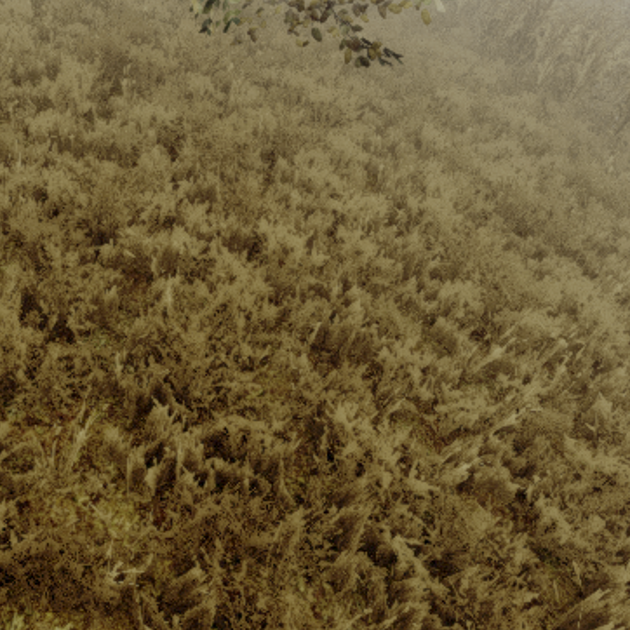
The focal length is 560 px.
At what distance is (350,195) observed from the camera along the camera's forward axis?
6.01m

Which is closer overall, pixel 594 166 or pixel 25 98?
pixel 25 98

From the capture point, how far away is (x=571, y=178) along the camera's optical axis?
8518mm

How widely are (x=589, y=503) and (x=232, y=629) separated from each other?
7.89 ft

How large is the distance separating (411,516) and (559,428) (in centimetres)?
158

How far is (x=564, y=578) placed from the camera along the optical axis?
3991mm

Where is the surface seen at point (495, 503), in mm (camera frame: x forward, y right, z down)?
(4206, 1189, 1243)

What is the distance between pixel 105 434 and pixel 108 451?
7.4 inches

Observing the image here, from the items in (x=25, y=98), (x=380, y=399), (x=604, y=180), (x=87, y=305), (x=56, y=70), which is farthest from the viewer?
(x=604, y=180)

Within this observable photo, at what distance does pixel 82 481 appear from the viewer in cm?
324

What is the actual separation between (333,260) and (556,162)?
5.15m

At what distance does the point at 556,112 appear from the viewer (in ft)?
34.1

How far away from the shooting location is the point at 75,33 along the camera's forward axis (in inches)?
280

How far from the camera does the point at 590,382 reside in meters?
5.16

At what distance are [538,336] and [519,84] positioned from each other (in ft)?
27.0

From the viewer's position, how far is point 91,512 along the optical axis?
3143mm

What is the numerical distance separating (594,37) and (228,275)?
11.4m

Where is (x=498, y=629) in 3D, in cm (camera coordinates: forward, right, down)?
(329, 92, 159)

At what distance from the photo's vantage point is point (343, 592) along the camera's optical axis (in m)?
3.26

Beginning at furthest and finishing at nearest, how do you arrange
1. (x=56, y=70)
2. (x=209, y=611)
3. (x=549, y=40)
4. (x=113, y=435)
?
1. (x=549, y=40)
2. (x=56, y=70)
3. (x=113, y=435)
4. (x=209, y=611)

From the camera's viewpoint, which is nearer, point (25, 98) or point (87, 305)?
point (87, 305)

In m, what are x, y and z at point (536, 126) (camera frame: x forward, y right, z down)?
(8.89, 3.43, -3.01)

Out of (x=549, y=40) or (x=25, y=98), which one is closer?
(x=25, y=98)
